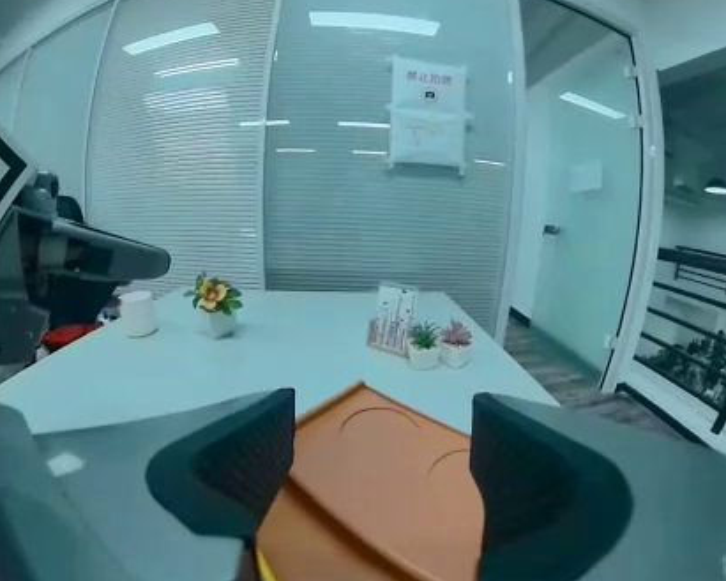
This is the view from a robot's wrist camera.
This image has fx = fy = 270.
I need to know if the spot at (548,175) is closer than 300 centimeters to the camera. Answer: Yes
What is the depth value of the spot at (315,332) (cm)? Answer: Close to 62.1 centimeters.
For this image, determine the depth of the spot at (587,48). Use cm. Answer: About 97.6 centimeters from the camera.
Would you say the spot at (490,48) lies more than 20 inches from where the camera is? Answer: Yes
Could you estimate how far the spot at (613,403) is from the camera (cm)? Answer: 118.3 centimeters, roughly.
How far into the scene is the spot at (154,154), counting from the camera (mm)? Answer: That's 963 millimeters.
